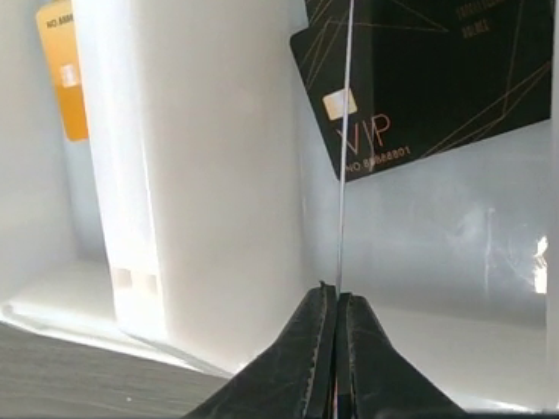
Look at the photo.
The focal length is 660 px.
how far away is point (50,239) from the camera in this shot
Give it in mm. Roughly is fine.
300

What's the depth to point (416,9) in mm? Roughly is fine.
201

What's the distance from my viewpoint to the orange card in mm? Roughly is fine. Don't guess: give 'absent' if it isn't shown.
273

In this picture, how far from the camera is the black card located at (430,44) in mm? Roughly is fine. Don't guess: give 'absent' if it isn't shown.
201

